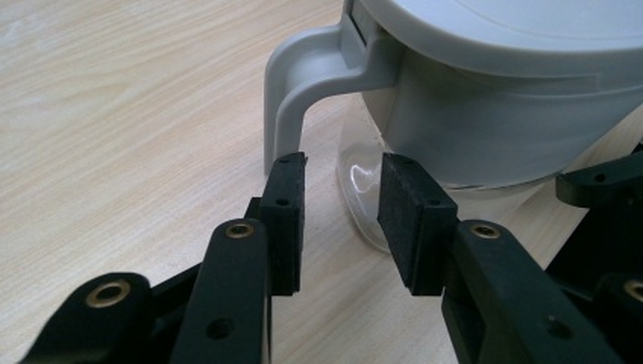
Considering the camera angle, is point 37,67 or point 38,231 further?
point 37,67

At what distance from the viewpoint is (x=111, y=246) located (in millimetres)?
151

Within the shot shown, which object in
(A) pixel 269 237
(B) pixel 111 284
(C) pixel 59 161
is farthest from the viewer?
(C) pixel 59 161

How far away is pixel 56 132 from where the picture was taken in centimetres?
18.3

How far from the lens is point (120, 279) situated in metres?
0.06

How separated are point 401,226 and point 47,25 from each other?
288 millimetres

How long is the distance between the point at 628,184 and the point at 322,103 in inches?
5.86

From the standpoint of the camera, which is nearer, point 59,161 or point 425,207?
point 425,207

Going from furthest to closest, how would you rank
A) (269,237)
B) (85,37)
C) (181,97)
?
1. (85,37)
2. (181,97)
3. (269,237)

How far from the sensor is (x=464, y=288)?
0.07 meters

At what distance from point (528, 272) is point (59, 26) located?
0.31m

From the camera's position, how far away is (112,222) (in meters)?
0.16

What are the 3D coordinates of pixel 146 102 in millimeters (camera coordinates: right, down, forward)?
(-106, -49, 199)

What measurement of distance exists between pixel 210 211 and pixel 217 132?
0.167ft

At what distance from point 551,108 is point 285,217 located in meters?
0.07

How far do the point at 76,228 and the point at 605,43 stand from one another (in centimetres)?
20.2

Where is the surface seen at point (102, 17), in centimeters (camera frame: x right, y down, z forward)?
(-16.2, -12.2, 24.1)

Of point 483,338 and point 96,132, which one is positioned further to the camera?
point 96,132

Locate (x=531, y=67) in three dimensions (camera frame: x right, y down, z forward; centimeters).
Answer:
(4.5, -2.4, 7.0)

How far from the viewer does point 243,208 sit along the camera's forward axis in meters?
0.17

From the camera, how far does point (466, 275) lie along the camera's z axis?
0.07 m

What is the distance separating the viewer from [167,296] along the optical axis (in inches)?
2.71

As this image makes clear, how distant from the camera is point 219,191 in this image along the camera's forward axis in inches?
6.65
